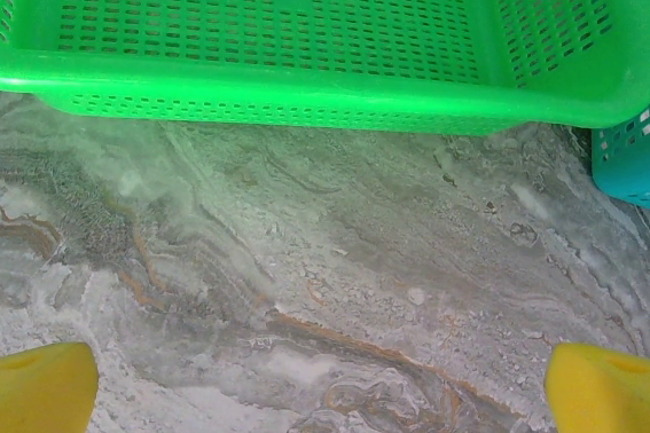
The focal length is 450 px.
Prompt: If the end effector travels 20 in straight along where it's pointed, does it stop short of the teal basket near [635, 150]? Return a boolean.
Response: false

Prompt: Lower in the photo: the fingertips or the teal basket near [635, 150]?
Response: the fingertips

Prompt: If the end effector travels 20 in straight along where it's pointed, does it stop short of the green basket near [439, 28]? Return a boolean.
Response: false

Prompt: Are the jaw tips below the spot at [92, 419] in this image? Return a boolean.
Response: false

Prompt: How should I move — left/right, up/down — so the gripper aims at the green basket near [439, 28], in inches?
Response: right: 3.5 in and up: 1.7 in

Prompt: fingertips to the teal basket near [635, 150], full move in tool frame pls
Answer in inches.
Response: right: 7.9 in, down: 0.9 in and forward: 8.0 in

